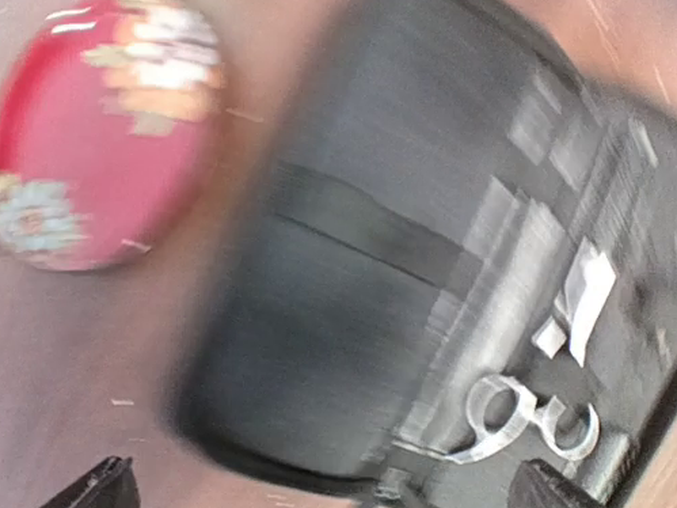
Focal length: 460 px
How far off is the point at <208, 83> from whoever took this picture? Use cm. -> 20.9 centimetres
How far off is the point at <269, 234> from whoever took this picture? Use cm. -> 16.9 centimetres
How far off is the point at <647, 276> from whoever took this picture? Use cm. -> 17.8 centimetres
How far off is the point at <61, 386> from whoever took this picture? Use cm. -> 22.5 centimetres
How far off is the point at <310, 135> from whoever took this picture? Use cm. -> 16.8 centimetres
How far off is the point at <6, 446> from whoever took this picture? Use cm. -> 23.0 centimetres
